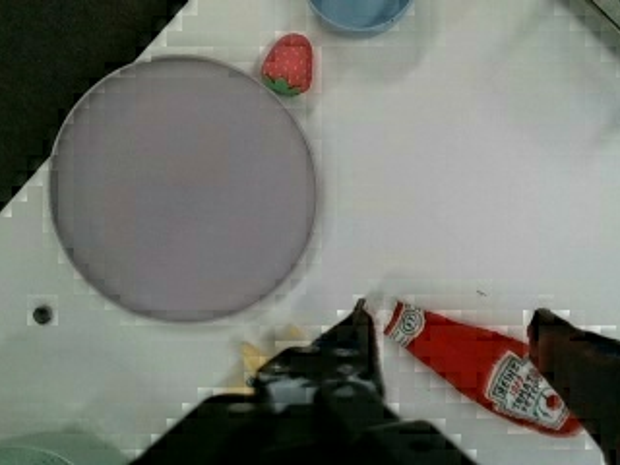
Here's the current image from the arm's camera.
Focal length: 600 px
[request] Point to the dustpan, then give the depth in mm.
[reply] Dustpan not visible
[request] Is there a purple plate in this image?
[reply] Yes
